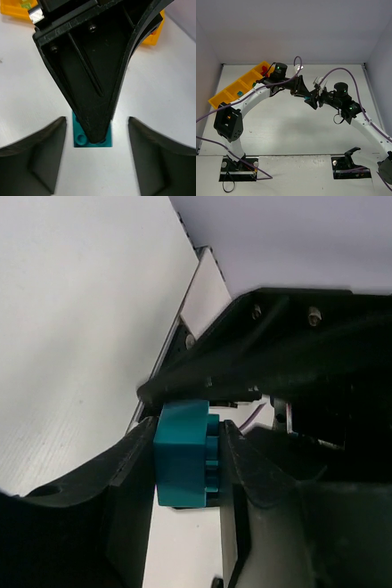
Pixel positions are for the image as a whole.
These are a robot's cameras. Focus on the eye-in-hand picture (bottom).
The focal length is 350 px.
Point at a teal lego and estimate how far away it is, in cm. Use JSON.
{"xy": [184, 454], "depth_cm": 12.4}
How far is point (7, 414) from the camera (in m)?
0.33
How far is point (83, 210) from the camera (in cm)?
40.4
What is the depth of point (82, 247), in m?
0.40
